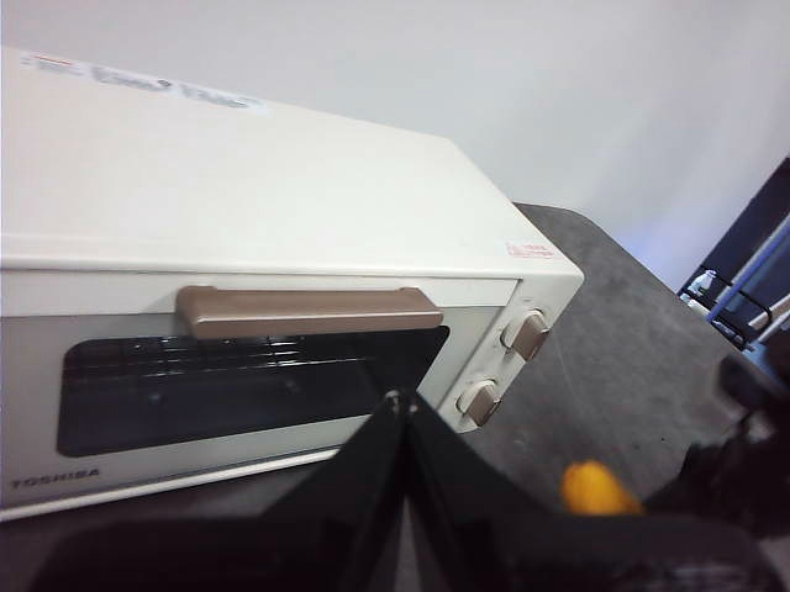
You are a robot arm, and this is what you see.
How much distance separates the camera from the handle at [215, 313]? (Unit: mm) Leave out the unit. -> 235
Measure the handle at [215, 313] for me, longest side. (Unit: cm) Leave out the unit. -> 13.1
